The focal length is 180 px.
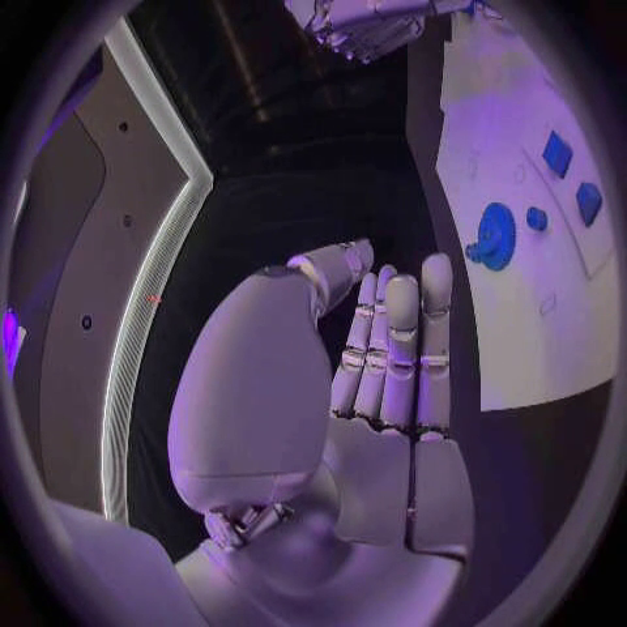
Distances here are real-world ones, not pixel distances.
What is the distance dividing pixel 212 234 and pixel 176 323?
496mm

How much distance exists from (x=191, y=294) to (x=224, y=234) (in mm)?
343

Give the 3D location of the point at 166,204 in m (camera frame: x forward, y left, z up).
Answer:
(0.999, 1.167, 0.690)

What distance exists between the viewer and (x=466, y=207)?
0.673ft

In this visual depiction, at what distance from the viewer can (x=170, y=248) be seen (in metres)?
1.025

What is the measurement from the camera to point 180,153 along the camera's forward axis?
0.993 meters

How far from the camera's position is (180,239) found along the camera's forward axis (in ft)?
3.570

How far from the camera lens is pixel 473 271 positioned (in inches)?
8.00

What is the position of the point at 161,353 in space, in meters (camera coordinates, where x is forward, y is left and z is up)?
(0.820, 0.923, -0.184)

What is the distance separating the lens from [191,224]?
3.792 feet

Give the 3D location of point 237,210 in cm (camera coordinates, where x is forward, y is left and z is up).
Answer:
(99.3, 49.8, 52.5)

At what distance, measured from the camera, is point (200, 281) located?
34.82 inches

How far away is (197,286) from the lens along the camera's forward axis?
2.879ft

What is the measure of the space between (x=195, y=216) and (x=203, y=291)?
0.736m

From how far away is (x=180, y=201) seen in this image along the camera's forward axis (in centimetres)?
107.0

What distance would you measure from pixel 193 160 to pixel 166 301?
100.1 centimetres
